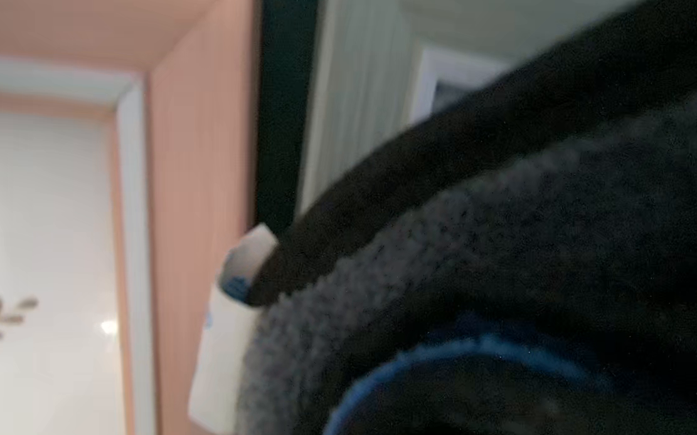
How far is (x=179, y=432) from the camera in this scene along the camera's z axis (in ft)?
0.319

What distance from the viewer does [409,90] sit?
0.092 metres

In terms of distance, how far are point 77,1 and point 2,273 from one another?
56mm

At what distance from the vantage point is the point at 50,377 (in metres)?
0.098

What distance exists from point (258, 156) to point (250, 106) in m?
0.020

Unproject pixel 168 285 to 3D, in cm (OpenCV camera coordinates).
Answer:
(-3.6, 1.3, 8.6)

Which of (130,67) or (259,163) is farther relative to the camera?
(259,163)

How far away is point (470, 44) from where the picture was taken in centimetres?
9.2

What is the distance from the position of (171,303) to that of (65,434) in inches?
1.83

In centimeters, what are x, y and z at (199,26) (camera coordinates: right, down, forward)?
(-2.5, -3.0, 7.1)

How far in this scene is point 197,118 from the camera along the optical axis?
7.5 centimetres

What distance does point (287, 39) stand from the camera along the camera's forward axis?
0.288 feet

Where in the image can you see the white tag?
(222, 371)

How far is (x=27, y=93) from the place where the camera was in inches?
3.01

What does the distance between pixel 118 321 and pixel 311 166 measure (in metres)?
0.054

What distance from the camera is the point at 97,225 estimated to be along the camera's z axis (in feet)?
0.294

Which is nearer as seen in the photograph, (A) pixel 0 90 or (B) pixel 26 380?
(A) pixel 0 90
